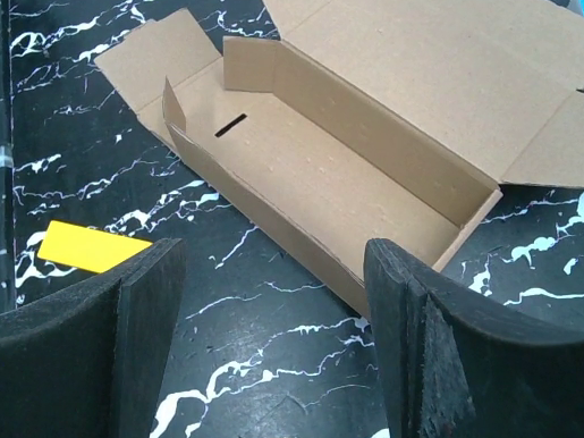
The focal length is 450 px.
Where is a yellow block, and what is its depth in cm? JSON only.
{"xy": [74, 245], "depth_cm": 32.0}
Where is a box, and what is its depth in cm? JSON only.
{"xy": [416, 86], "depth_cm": 28.1}
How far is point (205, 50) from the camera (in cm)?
35.5
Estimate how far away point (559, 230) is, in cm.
28.0
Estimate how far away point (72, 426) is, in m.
0.076
